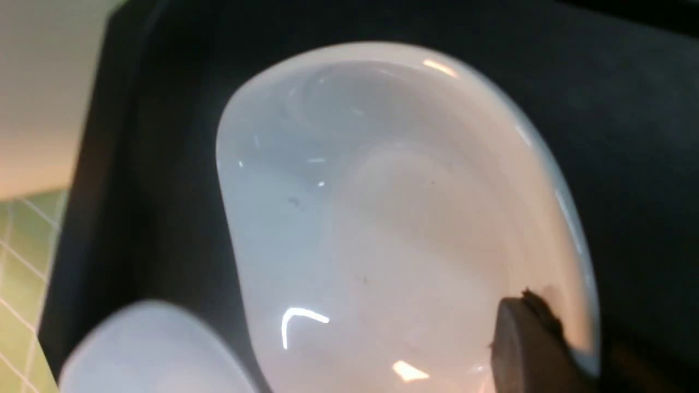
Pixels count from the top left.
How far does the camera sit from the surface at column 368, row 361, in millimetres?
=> I'd say 187 mm.
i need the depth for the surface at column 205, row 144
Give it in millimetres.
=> About 230 mm from the camera.
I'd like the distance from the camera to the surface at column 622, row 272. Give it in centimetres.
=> About 14.6 cm from the camera.
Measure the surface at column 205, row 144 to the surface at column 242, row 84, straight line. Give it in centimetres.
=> 3.6 cm or so.
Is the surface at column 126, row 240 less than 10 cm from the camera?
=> No
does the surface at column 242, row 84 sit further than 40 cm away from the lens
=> No
